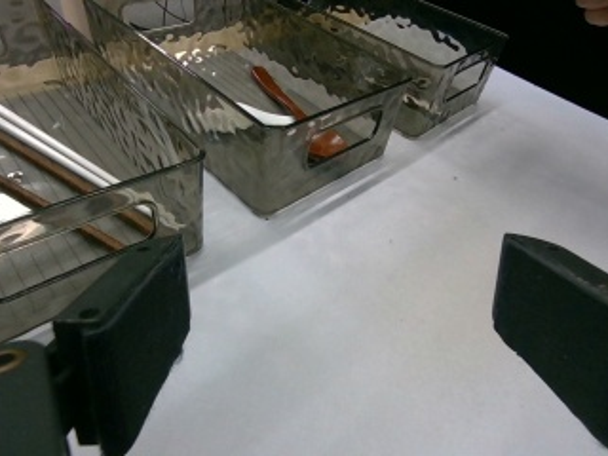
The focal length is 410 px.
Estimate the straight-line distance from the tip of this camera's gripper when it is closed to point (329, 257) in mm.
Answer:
175

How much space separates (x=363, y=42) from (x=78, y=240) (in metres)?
0.300

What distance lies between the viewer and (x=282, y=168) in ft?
0.911

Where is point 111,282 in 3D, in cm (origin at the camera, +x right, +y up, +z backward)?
(-3.5, -1.0, -7.5)

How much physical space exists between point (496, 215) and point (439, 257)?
0.083 metres

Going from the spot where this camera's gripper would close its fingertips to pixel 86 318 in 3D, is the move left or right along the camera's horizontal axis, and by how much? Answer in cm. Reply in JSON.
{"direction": "left", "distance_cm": 4.5}

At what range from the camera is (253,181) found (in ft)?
0.940

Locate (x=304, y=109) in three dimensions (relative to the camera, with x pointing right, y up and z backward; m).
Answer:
(0.001, 0.119, -0.413)

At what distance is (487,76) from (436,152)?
0.136 metres

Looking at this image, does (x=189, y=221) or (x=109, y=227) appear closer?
(x=189, y=221)

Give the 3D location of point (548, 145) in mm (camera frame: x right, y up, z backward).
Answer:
(266, 90, -442)

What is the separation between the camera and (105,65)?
0.282m

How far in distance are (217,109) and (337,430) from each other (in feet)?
0.689

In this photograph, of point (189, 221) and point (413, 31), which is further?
point (413, 31)

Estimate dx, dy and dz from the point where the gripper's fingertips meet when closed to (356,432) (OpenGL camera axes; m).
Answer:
(0.016, -0.096, -0.094)

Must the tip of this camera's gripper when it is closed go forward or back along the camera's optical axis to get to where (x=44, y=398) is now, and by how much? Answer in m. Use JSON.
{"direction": "back", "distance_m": 0.060}

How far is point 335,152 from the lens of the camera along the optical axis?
32.1 centimetres

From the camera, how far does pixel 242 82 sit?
0.436 metres

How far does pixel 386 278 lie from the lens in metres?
0.281

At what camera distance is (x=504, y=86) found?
533 millimetres

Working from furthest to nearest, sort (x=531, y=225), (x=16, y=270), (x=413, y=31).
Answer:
1. (x=413, y=31)
2. (x=531, y=225)
3. (x=16, y=270)

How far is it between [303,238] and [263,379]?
0.108 m

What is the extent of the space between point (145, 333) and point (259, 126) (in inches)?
7.67

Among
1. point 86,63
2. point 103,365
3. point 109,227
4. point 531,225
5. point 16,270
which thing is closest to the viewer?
point 103,365

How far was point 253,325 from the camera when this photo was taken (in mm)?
241

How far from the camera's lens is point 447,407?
0.224 metres
